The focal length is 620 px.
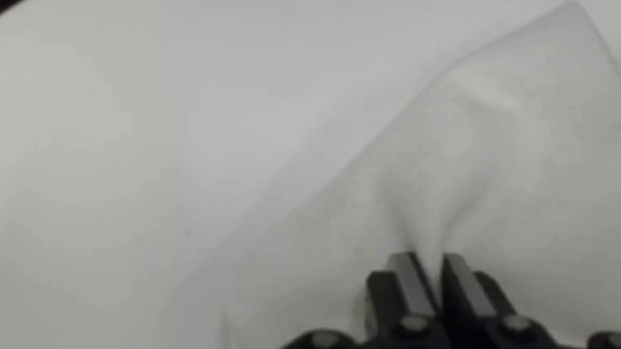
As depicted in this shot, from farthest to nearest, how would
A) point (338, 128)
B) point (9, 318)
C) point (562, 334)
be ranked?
point (9, 318) → point (338, 128) → point (562, 334)

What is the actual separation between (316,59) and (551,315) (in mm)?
136

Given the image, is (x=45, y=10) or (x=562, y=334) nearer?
(x=562, y=334)

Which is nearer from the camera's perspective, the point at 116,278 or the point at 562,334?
the point at 562,334

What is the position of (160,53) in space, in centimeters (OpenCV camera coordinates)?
(-6.3, -5.1, 26.8)

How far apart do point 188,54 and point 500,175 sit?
14.8 cm

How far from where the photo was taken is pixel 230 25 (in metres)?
0.262

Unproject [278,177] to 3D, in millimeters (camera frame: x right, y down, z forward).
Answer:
(-13, 1, 248)

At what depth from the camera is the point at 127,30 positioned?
0.897 ft

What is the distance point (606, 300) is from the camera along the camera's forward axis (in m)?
0.159

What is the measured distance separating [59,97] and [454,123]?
0.183 meters

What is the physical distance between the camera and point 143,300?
25.6cm

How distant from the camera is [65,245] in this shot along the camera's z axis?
268mm

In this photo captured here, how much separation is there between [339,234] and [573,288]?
6.4 centimetres

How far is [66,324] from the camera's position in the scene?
0.863 feet

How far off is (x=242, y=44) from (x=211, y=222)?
7.3 cm

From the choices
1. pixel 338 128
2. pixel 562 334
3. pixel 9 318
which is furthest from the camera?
pixel 9 318

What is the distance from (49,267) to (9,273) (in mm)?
20

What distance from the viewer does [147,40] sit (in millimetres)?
270

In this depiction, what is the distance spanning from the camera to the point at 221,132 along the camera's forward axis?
0.843ft

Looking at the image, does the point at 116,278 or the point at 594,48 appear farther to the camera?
the point at 116,278

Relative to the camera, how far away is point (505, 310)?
13.9 centimetres

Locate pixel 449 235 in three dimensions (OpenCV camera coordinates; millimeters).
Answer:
(38, 17, 169)
